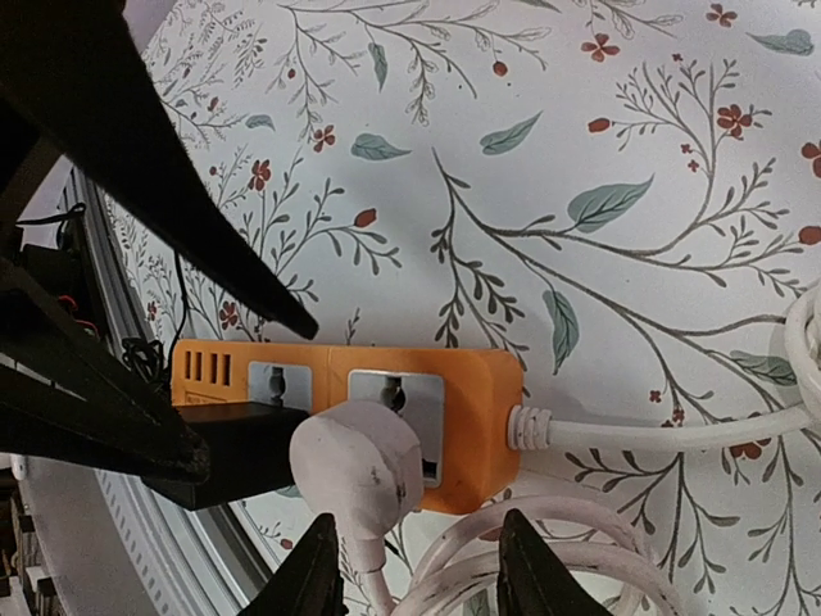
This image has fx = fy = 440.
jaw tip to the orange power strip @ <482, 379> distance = 4.4 centimetres.
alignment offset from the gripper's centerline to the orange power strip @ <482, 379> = Right: 1.8 centimetres; up: 2.1 centimetres.
